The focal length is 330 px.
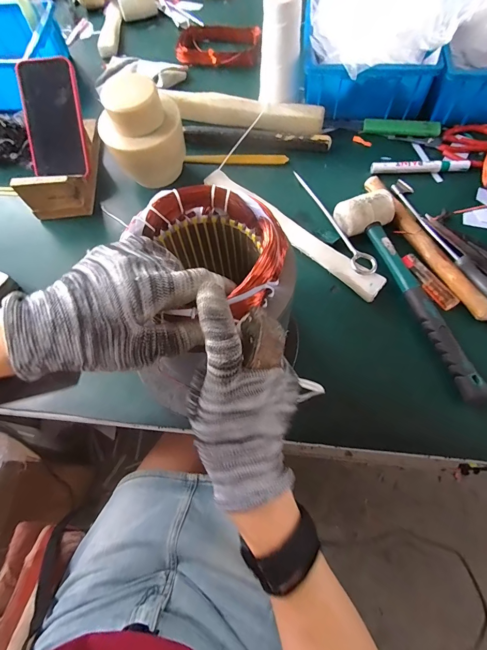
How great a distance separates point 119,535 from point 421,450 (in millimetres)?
419

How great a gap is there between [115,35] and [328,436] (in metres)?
0.862

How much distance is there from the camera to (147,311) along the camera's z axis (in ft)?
0.691

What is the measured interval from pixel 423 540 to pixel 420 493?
0.114 metres

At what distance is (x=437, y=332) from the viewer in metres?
0.379

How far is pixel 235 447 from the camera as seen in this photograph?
228mm

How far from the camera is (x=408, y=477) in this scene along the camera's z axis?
961 mm

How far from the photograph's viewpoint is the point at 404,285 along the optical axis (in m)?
0.403

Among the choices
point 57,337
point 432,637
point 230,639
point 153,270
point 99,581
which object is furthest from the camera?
point 432,637

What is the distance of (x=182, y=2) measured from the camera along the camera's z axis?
754mm

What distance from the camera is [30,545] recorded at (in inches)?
20.56

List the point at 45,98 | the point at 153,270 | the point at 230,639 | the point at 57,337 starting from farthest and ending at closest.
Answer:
the point at 45,98
the point at 230,639
the point at 153,270
the point at 57,337

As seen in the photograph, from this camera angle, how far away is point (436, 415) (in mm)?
360

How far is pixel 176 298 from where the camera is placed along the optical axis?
218 mm

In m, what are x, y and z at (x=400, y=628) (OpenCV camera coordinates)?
(0.413, 0.799, 0.870)

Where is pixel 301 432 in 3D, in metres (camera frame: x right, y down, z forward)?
(0.065, 0.120, 0.371)

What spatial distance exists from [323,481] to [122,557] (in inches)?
29.20

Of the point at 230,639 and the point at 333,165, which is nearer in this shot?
the point at 230,639

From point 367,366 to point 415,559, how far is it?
841 mm

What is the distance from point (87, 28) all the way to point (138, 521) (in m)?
0.971

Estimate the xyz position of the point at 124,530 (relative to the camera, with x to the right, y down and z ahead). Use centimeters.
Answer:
(-17.1, 29.5, 47.4)

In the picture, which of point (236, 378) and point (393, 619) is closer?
point (236, 378)

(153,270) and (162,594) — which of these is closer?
(153,270)
